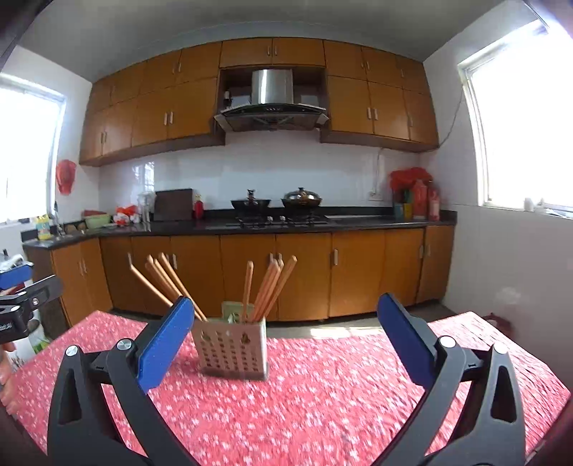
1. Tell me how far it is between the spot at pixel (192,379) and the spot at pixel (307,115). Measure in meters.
The distance is about 1.727m.
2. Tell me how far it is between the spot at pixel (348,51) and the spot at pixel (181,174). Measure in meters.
The distance is about 1.985m.
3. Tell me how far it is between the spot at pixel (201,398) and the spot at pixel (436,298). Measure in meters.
The distance is about 2.058m.
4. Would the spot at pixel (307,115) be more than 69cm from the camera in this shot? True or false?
true
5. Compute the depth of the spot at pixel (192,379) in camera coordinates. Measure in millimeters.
Depth: 332mm.
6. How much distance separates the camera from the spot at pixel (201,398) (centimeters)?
It's roughly 28.8cm from the lens.
